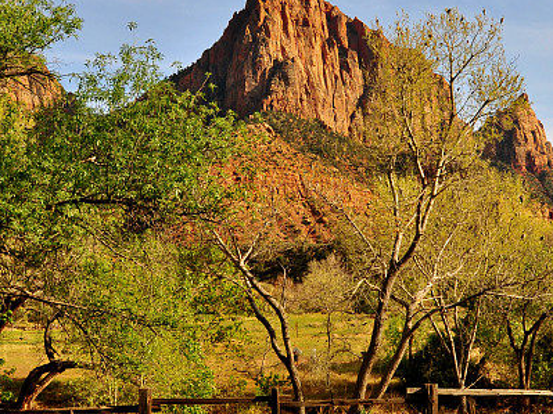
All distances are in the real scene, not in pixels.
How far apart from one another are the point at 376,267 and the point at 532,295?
4.42 m

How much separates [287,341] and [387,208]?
7.99m

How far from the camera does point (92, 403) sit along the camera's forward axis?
62.5 ft

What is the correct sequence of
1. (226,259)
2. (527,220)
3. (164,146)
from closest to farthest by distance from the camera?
(164,146) < (226,259) < (527,220)

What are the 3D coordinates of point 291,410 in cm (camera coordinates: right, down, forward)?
(60, 711, 2143)

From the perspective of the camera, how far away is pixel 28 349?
32350 mm

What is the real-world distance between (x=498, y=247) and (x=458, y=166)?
166 inches

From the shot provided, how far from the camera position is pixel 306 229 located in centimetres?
2187

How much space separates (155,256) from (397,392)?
1964 cm

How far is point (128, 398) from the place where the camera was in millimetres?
19395

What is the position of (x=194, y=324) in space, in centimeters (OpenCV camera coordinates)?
(-254, 378, 2012)

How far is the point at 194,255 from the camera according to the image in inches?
713

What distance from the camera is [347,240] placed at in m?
22.2

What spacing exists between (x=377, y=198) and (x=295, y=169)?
926cm

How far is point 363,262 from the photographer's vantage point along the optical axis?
19.6 m

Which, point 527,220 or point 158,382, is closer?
point 158,382

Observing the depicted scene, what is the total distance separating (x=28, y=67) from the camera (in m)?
10.2

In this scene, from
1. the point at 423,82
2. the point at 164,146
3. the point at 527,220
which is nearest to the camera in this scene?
the point at 164,146

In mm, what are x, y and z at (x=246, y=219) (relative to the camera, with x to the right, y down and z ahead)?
(-795, 344, 17218)

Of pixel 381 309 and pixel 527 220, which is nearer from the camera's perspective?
pixel 381 309

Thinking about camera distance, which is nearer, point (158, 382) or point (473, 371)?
point (158, 382)

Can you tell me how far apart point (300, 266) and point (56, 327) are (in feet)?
72.0

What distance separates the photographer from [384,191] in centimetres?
2542
